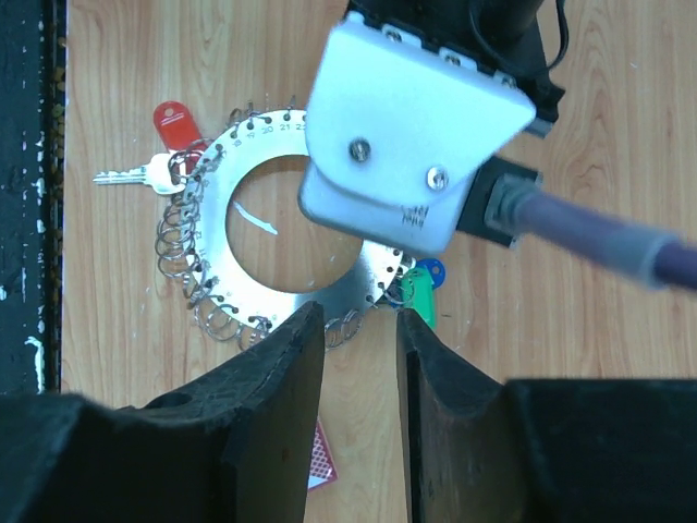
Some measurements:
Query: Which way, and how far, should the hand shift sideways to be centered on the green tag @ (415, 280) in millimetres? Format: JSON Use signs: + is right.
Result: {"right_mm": 31}
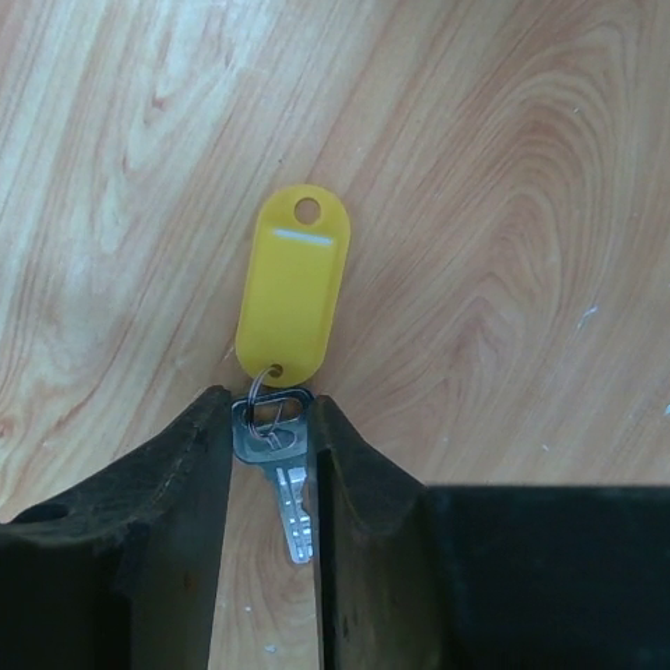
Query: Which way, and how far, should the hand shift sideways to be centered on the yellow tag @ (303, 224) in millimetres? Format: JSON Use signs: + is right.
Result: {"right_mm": 9}
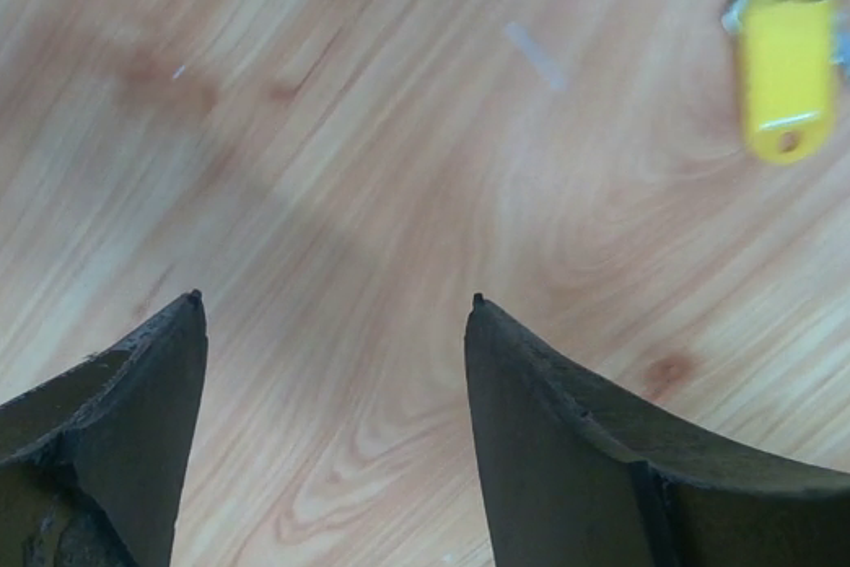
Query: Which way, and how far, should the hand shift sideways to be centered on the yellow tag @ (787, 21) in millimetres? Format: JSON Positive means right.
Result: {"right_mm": 112}
